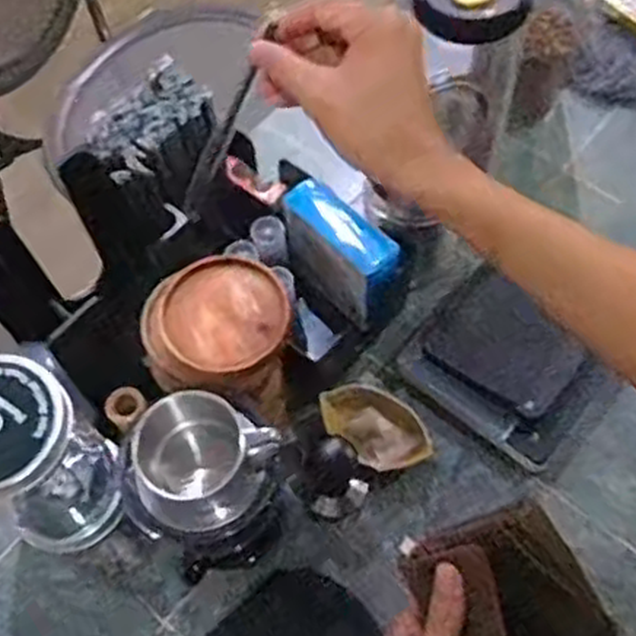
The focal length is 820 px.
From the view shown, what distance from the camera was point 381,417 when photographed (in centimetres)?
72.2

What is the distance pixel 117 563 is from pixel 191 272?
265 millimetres

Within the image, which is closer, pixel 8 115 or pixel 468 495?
pixel 468 495

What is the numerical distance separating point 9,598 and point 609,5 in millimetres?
843

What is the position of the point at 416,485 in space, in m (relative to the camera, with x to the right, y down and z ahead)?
(0.086, 0.146, 0.716)

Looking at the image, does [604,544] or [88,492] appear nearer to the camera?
[88,492]

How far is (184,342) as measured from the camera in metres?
0.59

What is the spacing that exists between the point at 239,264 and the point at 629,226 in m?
0.43

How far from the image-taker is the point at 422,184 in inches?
19.06

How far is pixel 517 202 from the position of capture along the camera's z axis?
479 millimetres

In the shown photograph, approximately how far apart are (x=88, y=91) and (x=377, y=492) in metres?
0.80

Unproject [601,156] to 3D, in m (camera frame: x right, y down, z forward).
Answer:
(0.294, -0.167, 0.854)

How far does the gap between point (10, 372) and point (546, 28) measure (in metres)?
0.60

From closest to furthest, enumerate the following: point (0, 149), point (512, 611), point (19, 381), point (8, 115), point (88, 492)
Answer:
1. point (512, 611)
2. point (19, 381)
3. point (88, 492)
4. point (0, 149)
5. point (8, 115)

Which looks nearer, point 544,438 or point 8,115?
point 544,438

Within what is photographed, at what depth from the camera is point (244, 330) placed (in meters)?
0.60

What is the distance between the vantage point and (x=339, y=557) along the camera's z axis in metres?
0.70

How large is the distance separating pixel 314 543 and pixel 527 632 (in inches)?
10.80

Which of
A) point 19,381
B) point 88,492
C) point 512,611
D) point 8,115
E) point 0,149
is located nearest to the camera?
point 512,611

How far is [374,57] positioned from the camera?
487 millimetres

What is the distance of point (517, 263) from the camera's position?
0.48 meters

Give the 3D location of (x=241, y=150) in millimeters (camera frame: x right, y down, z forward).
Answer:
(-76, -166, 816)

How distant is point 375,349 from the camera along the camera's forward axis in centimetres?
77.3
